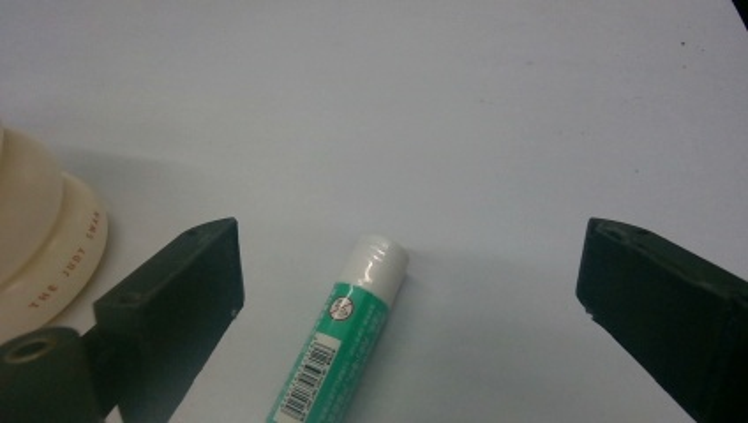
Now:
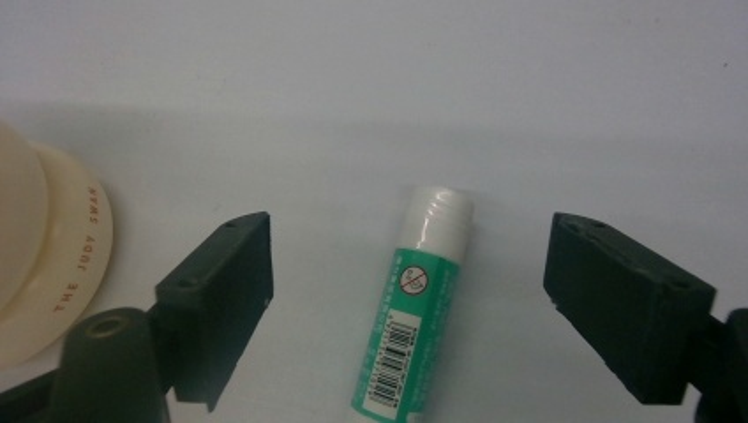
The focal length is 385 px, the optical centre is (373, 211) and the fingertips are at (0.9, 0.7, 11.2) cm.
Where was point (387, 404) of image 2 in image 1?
[294, 417]
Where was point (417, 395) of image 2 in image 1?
[325, 415]
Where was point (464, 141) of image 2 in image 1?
[416, 209]
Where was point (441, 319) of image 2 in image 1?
[362, 348]
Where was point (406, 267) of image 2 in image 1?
[337, 297]
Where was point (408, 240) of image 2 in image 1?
[345, 277]
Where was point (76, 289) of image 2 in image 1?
[56, 291]
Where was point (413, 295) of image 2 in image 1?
[338, 320]
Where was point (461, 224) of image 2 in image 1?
[394, 269]
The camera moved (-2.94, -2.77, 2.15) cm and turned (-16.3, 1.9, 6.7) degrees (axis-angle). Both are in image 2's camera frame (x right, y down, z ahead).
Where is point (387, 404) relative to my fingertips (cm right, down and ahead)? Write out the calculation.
Match in image 1: (294, 417)
Lens distortion: small
Without the rotation = (294, 417) rotated by (16.3, -1.9, -6.7) degrees = (306, 300)
Parallax in y = 300 - 404 = -104 px
Pixels from centre = 300 - 211 = 89 px
Depth = (focal length * move down - pixels from centre * move ahead) / parallax = (385 * (-2.77) - 89 * 2.15) / (-104) = (-1066.45 - 191.35) / (-104) = -1257.8 / (-104) = 12.1 cm
Right of the camera = (x - centre x) * depth / focal length = (387 - 373) * 12.1 / 385 = 0.4 cm
Down from the camera = (y - centre y) * depth / focal length = (404 - 211) * 12.1 / 385 = 6.1 cm
From the fingertips = (right, down, depth) - fingertips = (0.4, 6.1, 12.1) - (0.9, 0.7, 11.2) = (-0.5, 5.4, 0.9) cm
If I closed now, would that point be between the fingertips? no
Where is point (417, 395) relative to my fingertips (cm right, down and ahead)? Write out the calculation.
Match in image 1: (325, 415)
Lens distortion: small
Without the rotation = (325, 415) rotated by (16.3, -1.9, -6.7) degrees = (333, 295)
Parallax in y = 295 - 395 = -100 px
Pixels from centre = 295 - 211 = 84 px
Depth = (focal length * move down - pixels from centre * move ahead) / parallax = (385 * (-2.77) - 84 * 2.15) / (-100) = (-1066.45 - 180.6) / (-100) = -1247.05 / (-100) = 12.5 cm
Right of the camera = (x - centre x) * depth / focal length = (417 - 373) * 12.5 / 385 = 1.4 cm
Down from the camera = (y - centre y) * depth / focal length = (395 - 211) * 12.5 / 385 = 6.0 cm
From the fingertips = (right, down, depth) - fingertips = (1.4, 6.0, 12.5) - (0.9, 0.7, 11.2) = (0.5, 5.3, 1.3) cm
If I closed now, would that point be between the fingertips? no
